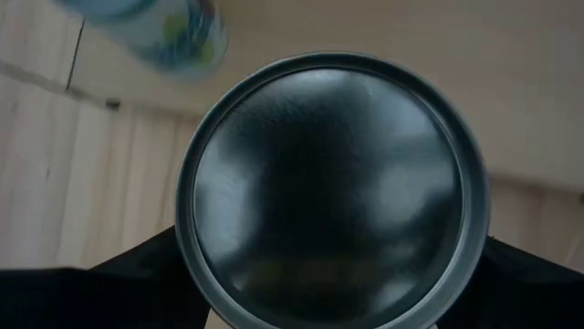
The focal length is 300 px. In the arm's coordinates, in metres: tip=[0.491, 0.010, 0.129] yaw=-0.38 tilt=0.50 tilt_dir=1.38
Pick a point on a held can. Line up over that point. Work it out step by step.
Held can: at (328, 191)
Spot straight below the gripper: (321, 219)
Offset right in the image ≈ 0.003 m
Offset up in the image ≈ 0.008 m
Image right, in the arm's axes = (cos(yaw), sin(yaw)) = (cos(-0.38), sin(-0.38)) = (0.929, -0.371)
Image up, in the arm's axes = (-sin(yaw), cos(yaw)) = (0.371, 0.929)
Move = offset right · image right + offset up · image up = 0.003 · (0.929, -0.371) + 0.008 · (0.371, 0.929) = (0.006, 0.006) m
New position = tip + move = (0.491, 0.010) + (0.006, 0.006) = (0.497, 0.016) m
Distance to move = √(0.006² + 0.006²) = 0.008 m
Lined up to begin with (within 0.02 m)? 0.008 < 0.02, so yes
